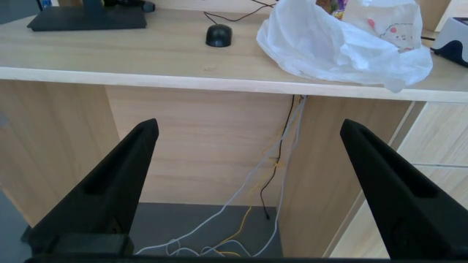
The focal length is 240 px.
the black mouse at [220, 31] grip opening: 1.9 in.
